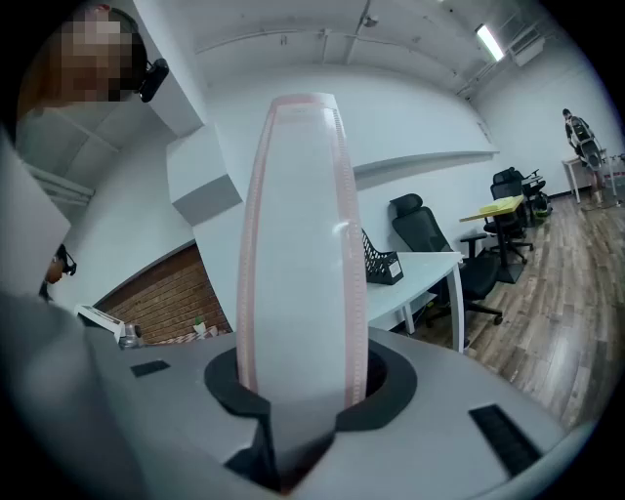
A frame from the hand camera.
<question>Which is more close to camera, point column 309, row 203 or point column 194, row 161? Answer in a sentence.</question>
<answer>Of point column 309, row 203 and point column 194, row 161, the shallower in depth is point column 309, row 203.</answer>
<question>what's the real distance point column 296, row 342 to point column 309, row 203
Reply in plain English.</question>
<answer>Straight-line distance, point column 296, row 342 to point column 309, row 203: 0.07 m.</answer>
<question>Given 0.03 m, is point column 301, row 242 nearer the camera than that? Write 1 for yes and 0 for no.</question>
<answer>0</answer>
